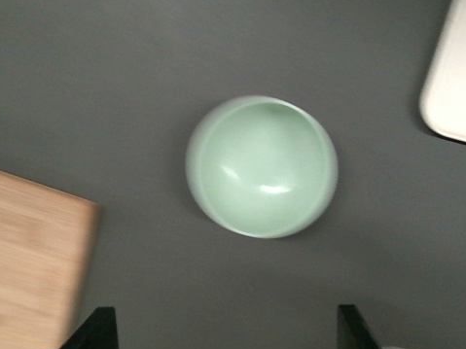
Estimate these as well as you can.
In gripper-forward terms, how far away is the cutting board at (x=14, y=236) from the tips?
Roughly 10.3 in.
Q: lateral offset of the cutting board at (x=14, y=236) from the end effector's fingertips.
10.3 in left or so.
